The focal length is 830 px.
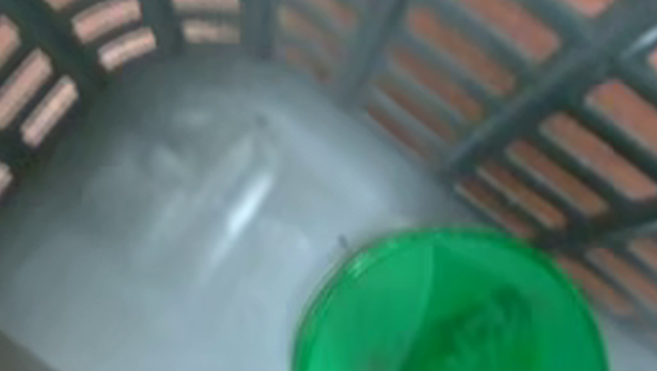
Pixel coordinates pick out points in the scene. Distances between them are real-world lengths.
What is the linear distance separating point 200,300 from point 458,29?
0.416 ft

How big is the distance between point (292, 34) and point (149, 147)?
0.190 ft

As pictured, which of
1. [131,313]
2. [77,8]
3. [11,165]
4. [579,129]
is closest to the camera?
[579,129]

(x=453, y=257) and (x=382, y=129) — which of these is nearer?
(x=453, y=257)

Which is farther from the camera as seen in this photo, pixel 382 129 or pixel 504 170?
pixel 382 129

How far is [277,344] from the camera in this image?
259 millimetres

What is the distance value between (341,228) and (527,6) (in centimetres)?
12.5

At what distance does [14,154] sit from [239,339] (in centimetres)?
8.8

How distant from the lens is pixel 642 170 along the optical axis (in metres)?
0.173

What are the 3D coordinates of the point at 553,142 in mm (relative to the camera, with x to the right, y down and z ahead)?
(50, -10, 189)

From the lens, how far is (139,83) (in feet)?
0.842

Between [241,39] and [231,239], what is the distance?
0.204ft

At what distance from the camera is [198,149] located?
0.261m

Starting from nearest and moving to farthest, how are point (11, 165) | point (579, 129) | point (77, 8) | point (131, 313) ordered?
point (579, 129) < point (77, 8) < point (11, 165) < point (131, 313)

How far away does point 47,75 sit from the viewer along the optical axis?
222mm

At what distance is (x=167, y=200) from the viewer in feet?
0.852

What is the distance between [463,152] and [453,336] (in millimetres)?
69

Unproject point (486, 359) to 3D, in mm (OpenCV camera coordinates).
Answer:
(34, 37, 178)

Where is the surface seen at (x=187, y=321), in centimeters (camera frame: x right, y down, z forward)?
(-4.4, 4.3, 25.8)

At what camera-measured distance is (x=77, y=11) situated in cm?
21.0

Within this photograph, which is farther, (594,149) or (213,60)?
(213,60)

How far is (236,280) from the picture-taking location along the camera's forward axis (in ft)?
0.851

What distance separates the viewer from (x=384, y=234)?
0.861 feet
